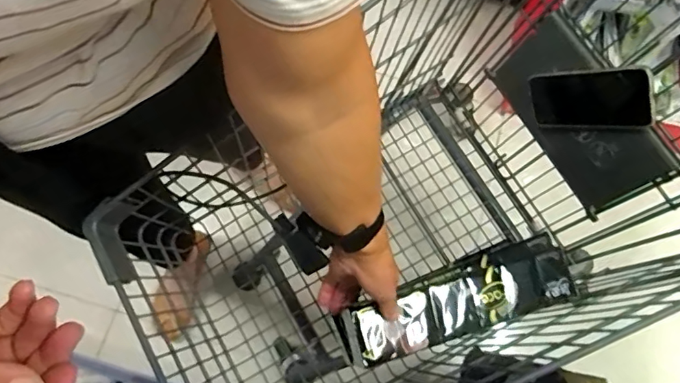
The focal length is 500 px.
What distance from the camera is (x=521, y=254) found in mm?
707

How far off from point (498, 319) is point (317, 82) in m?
0.47

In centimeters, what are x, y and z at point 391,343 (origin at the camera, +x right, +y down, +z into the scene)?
(6.4, 18.7, 61.4)

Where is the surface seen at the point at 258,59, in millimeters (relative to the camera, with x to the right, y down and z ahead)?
(-44, -72, 269)

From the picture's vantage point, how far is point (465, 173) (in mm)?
930

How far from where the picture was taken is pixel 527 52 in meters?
0.71

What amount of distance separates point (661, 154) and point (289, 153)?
50.4cm

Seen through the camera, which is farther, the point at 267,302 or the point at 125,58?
the point at 267,302

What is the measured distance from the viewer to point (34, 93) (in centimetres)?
31.9

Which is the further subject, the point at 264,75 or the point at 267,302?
the point at 267,302

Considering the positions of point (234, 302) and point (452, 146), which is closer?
point (452, 146)

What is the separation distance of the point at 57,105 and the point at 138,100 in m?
0.06

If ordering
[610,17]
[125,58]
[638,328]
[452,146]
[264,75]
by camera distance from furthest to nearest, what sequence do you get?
1. [610,17]
2. [452,146]
3. [638,328]
4. [125,58]
5. [264,75]

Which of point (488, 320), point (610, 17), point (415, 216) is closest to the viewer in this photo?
point (488, 320)

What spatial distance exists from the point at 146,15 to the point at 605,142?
595mm

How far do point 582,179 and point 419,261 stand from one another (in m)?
0.28

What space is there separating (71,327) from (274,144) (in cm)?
17.3

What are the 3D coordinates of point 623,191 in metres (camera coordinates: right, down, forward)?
(0.388, 0.000, 0.676)

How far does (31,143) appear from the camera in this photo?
36.1cm

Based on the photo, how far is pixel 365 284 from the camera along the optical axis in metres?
0.55

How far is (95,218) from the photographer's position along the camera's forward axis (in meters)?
0.54

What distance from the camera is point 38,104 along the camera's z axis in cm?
32.7

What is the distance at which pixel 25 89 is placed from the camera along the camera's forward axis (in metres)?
0.31
